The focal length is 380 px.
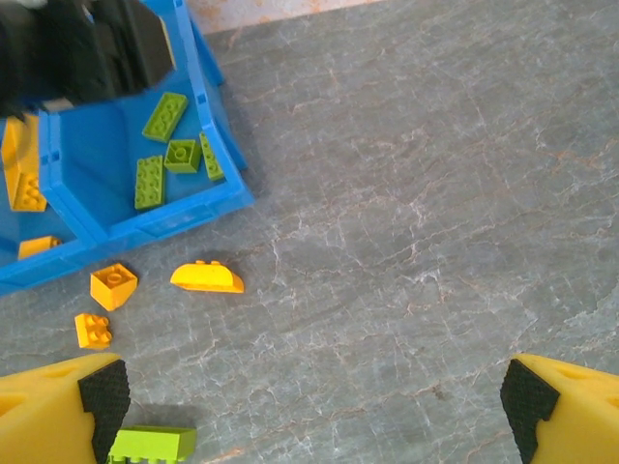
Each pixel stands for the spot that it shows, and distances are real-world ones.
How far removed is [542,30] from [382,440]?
1.530 feet

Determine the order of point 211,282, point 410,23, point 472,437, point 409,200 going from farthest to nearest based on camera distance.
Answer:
point 410,23
point 409,200
point 211,282
point 472,437

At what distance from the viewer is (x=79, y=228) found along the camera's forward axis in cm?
35.0

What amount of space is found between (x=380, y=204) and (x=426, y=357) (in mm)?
151

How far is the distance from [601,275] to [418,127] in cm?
22.0

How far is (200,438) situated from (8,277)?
246mm

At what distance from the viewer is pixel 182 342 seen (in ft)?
1.209

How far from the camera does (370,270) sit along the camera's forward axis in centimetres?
36.2

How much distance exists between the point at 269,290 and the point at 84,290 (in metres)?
0.209

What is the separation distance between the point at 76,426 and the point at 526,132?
43.2cm

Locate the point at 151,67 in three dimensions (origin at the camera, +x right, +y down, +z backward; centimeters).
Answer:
(-11.2, -11.2, -25.9)

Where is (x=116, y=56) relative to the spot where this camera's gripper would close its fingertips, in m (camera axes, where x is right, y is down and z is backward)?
(-0.124, -0.143, -0.141)

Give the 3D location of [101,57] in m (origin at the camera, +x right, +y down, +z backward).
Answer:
(-0.127, -0.103, -0.224)

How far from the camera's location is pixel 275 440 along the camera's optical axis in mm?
323

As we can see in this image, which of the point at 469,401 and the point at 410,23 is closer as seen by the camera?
the point at 469,401

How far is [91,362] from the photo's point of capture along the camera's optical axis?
0.083 meters

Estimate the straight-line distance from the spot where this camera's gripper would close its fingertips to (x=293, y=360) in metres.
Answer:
0.266

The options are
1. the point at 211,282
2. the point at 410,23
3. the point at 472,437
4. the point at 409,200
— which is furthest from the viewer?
the point at 410,23

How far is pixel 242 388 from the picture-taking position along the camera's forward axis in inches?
13.53

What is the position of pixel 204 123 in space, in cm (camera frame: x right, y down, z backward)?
(-9.2, -8.9, -31.8)

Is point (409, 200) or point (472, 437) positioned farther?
point (409, 200)

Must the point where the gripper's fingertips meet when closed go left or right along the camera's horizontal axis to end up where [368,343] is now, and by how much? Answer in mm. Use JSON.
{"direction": "right", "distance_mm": 49}

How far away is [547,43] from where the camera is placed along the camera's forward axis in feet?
1.382

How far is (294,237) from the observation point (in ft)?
1.275

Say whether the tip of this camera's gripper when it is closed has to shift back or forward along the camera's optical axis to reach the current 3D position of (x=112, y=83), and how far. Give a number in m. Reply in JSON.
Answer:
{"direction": "forward", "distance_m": 0.137}

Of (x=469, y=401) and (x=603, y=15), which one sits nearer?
(x=469, y=401)

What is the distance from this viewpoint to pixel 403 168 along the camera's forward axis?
39.5cm
